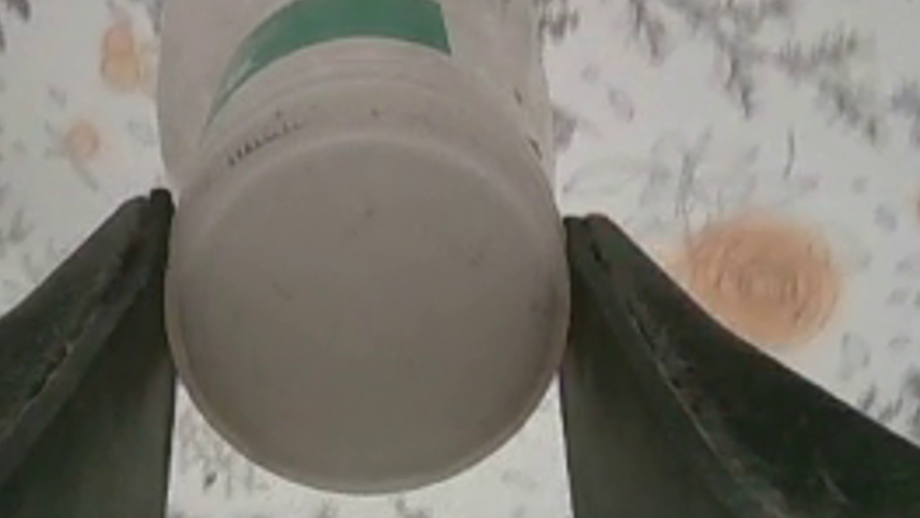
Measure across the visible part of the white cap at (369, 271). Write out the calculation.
Actual size: about 4.1 cm
Opposite edges: (369, 75), (369, 491)
Size in the image = 491 - 75 = 416 px
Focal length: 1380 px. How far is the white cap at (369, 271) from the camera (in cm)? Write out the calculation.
Depth = focal length * actual size / size in the image = 1380 * 4.1 / 416 = 13.6 cm
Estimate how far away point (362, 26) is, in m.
0.150
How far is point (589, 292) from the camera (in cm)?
12.6
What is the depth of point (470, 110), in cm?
13.6
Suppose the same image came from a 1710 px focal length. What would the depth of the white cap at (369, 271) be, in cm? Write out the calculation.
Depth = focal length * actual size / size in the image = 1710 * 4.1 / 416 = 16.9 cm
